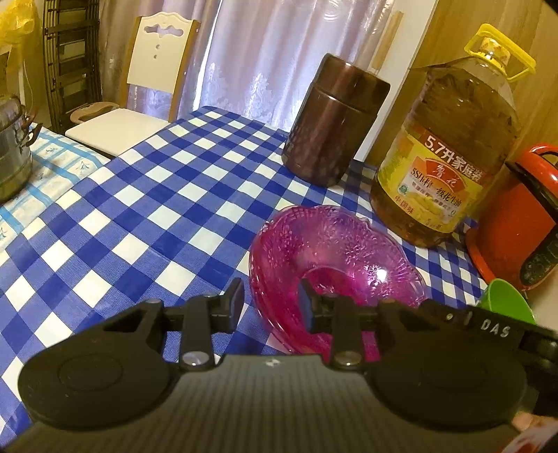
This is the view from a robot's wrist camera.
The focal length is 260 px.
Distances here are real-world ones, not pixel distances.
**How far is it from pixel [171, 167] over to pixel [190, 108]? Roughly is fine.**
About 1262 mm.

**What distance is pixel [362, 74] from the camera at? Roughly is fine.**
About 300 mm.

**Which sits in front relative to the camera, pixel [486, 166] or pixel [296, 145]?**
Pixel [486, 166].

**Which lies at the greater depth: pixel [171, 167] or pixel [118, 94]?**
Pixel [118, 94].

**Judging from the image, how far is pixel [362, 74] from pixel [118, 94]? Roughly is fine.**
About 1867 mm.

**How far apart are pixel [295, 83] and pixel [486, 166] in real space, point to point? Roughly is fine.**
About 1158 mm.

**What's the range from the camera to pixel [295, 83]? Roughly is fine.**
About 1208 mm.

